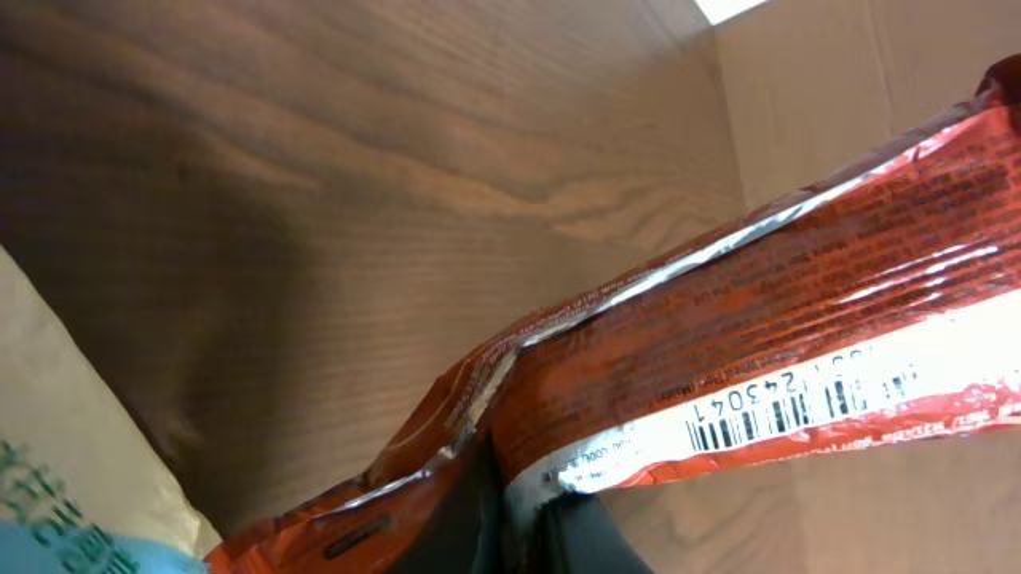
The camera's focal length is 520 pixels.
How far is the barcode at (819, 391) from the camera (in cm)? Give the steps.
True size ≈ 2.8 cm
Opposite edges: (687, 426), (914, 367)
Size in pixels = √((914 - 687)² + (426 - 367)²) = 235 px
Distance = focal length × true size / size in pixels = 520 × 2.8 / 235 = 6.2 cm
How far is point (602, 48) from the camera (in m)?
0.379
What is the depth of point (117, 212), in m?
0.124
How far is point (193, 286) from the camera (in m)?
0.135
